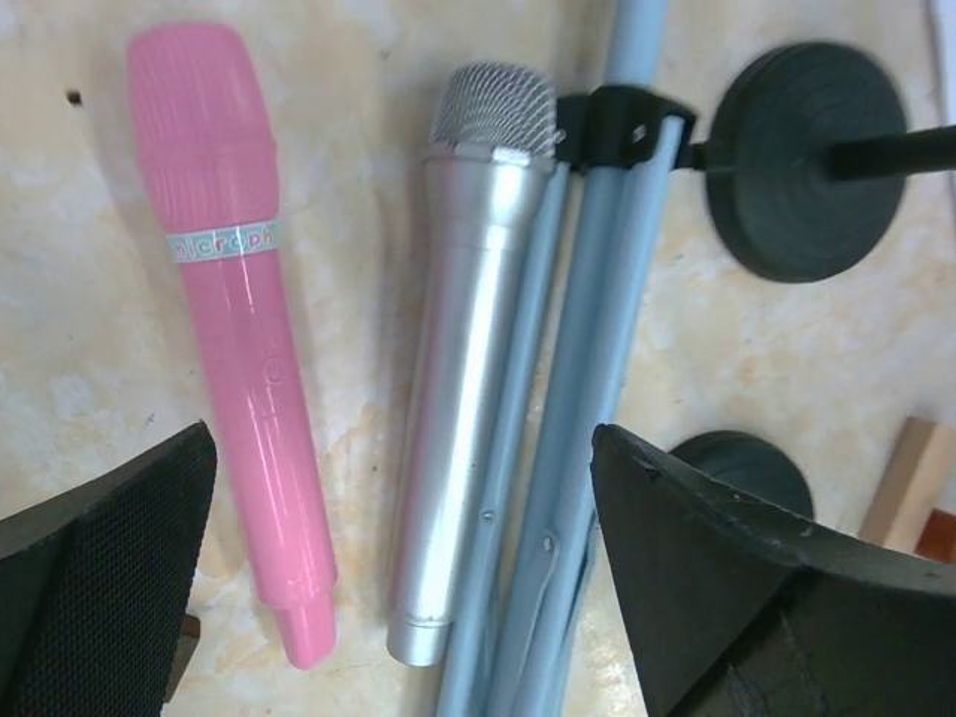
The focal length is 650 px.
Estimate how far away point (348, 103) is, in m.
0.244
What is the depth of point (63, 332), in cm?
22.9
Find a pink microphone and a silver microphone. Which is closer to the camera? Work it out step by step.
Pink microphone: at (200, 118), depth ≈ 19.2 cm
Silver microphone: at (492, 150), depth ≈ 21.6 cm
Compare the depths: 19.2 < 21.6
Closer: pink microphone
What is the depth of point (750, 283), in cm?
31.1
